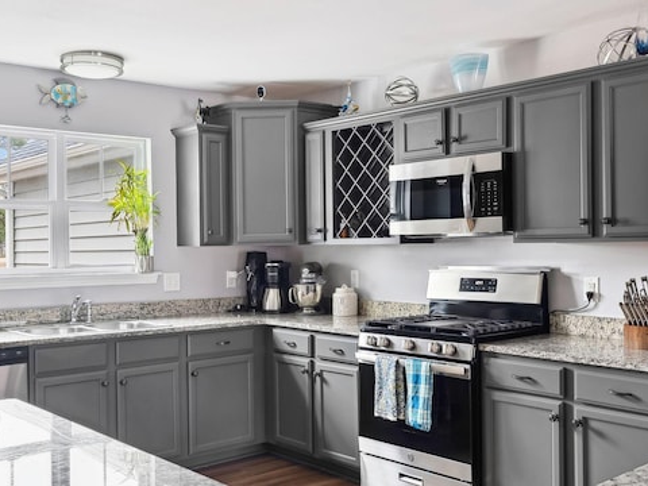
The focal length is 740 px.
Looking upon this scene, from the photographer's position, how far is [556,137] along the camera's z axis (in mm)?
3544

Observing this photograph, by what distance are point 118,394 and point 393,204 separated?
1871 millimetres

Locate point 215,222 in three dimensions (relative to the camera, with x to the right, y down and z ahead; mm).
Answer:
(-717, -138, 4887)

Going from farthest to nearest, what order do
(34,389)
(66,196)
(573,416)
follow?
(66,196)
(34,389)
(573,416)

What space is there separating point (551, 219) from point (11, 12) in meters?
2.69

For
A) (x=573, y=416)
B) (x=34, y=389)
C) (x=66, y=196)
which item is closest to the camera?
(x=573, y=416)

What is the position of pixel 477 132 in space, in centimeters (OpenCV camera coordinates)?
(79, -57, 387)

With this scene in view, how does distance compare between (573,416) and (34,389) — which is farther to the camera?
(34,389)

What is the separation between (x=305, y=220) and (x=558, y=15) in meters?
2.00

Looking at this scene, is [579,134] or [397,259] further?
[397,259]

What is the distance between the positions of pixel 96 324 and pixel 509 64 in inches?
113

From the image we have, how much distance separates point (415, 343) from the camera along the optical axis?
3.67m

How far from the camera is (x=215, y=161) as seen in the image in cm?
489

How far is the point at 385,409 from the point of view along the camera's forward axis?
12.2ft

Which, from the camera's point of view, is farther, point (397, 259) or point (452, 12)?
point (397, 259)

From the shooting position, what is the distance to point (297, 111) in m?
4.82

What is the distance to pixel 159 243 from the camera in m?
4.98

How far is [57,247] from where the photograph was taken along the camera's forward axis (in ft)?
15.1

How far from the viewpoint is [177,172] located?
5.06 metres

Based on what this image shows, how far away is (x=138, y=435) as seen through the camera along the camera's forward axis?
4172mm

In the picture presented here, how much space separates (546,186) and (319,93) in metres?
2.14

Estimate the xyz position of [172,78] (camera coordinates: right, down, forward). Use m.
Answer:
(-0.98, -1.06, 4.79)

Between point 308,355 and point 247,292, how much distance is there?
1.07 m
